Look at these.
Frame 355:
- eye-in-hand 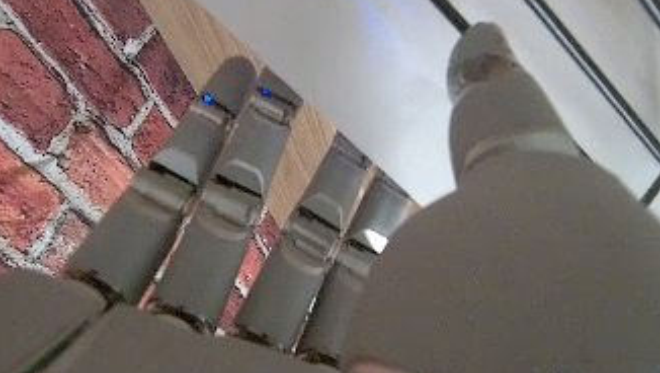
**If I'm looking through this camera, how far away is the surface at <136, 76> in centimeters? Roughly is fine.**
roughly 47 cm

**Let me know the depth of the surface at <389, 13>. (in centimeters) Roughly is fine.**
roughly 14 cm

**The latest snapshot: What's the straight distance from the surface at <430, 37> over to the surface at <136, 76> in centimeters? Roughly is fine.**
roughly 40 cm

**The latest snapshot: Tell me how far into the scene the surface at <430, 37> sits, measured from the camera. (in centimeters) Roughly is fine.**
roughly 15 cm

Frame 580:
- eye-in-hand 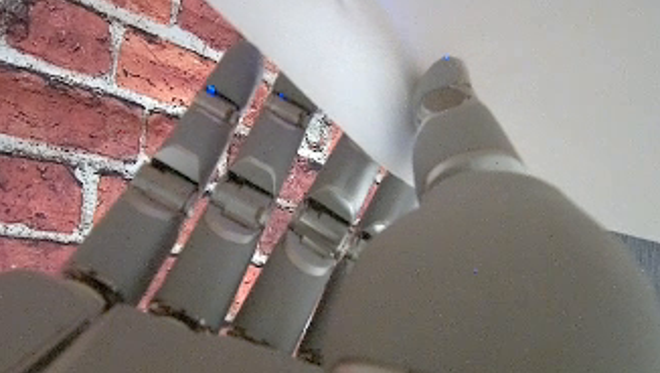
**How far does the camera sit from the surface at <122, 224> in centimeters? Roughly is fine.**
roughly 10 cm

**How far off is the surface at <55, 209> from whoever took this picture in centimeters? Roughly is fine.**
roughly 40 cm

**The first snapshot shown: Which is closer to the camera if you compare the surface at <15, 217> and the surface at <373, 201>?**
the surface at <373, 201>

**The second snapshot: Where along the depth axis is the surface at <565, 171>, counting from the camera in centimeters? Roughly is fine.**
roughly 16 cm

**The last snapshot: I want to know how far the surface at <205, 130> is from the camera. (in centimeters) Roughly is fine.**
roughly 12 cm

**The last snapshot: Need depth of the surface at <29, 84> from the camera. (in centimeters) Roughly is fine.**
roughly 40 cm

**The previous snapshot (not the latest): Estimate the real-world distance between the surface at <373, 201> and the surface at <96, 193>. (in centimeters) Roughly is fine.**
roughly 37 cm

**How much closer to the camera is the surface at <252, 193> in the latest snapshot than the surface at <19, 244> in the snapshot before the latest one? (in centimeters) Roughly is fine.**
24 cm

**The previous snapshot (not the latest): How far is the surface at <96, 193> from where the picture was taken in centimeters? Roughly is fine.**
roughly 43 cm

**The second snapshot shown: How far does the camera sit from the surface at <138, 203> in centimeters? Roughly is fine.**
roughly 11 cm

